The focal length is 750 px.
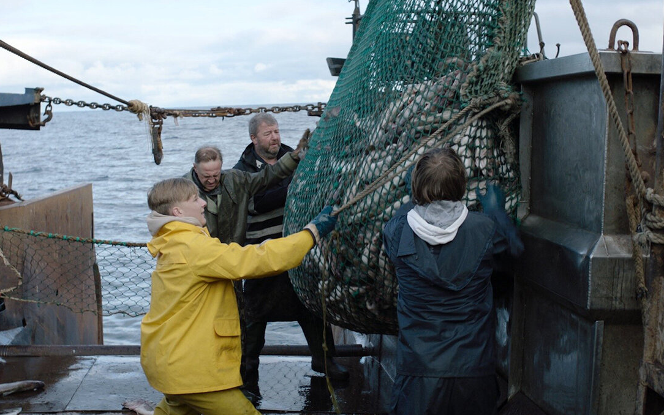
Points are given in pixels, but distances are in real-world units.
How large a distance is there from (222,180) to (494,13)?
2000mm

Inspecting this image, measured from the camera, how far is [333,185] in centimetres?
366

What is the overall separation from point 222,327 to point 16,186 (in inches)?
1134

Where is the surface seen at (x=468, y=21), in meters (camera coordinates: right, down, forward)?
(0.61, -0.82, 3.34)

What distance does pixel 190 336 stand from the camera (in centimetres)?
316

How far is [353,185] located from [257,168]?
1.63 m

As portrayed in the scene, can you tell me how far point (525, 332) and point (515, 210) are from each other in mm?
569

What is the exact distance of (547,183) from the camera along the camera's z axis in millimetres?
3296

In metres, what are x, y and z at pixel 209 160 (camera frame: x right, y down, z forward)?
(-0.72, -0.28, 4.41)

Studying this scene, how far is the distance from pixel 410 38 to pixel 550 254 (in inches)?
48.1

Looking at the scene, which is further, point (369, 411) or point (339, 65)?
point (339, 65)

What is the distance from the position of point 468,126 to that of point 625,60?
725mm

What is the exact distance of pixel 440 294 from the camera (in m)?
2.88

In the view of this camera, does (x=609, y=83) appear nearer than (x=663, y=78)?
No

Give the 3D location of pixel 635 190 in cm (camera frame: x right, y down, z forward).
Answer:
(109, -6, 271)

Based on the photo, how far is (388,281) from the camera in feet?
11.2

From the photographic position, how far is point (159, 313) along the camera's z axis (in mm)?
3222

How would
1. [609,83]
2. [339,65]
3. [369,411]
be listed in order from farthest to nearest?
[339,65] → [369,411] → [609,83]

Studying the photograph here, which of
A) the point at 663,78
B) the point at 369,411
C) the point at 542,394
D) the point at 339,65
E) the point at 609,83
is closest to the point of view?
the point at 663,78

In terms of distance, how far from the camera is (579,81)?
300 centimetres

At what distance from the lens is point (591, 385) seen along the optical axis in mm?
2879

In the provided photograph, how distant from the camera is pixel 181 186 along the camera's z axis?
3.23 m

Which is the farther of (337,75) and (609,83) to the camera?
(337,75)
